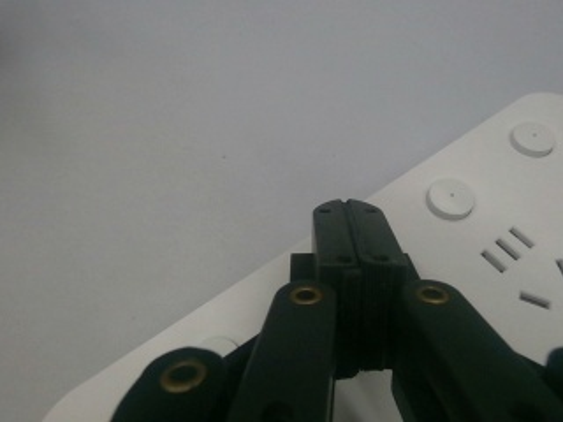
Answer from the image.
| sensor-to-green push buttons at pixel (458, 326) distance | no green push buttons in view |
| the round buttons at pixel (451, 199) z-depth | 115 millimeters |
